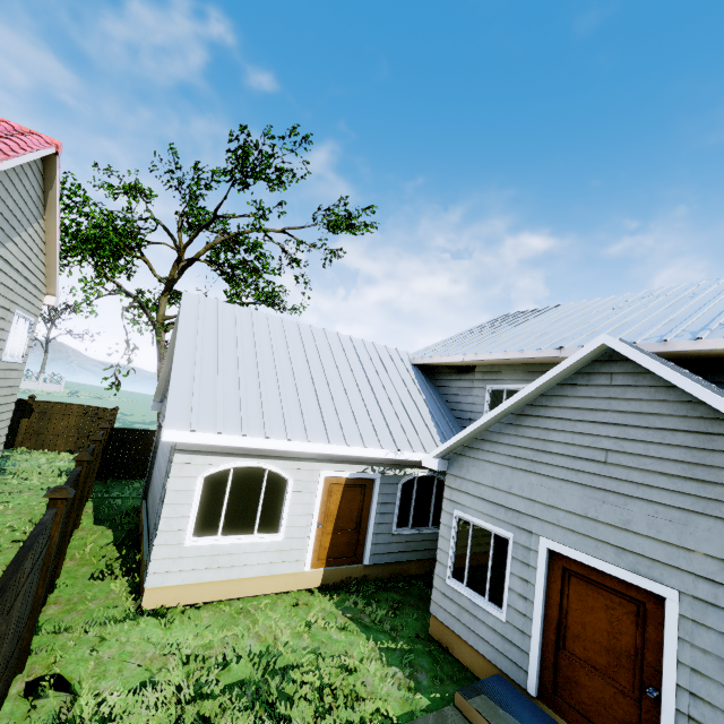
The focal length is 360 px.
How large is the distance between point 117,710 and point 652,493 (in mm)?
7420

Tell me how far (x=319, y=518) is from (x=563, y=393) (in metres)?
5.92

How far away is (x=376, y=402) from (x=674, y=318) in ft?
23.9

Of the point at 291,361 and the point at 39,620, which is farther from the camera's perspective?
the point at 291,361

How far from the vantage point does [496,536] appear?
254 inches

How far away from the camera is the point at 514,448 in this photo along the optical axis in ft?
21.2

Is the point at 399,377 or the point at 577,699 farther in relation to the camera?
the point at 399,377

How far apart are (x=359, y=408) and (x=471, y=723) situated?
6154 mm

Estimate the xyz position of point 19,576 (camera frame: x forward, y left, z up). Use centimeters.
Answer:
(362, 342, -214)

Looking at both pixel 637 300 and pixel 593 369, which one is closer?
pixel 593 369

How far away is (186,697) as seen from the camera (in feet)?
16.3

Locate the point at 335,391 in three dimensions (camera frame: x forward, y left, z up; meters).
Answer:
(9.69, 0.71, -0.80)

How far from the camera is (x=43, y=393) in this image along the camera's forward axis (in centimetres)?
5044

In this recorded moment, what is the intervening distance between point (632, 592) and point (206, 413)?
727 cm

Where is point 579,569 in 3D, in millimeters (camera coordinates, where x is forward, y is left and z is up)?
(5234, -3149, -3002)

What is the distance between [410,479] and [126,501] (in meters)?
9.67

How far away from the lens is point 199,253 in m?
21.3

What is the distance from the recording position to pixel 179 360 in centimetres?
783

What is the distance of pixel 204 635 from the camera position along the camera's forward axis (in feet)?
20.9

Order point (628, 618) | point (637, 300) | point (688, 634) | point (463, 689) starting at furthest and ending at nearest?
point (637, 300)
point (463, 689)
point (628, 618)
point (688, 634)

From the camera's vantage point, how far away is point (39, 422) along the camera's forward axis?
1742 centimetres

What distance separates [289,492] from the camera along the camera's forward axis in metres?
8.07

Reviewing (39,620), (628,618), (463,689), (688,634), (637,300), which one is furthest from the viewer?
(637,300)
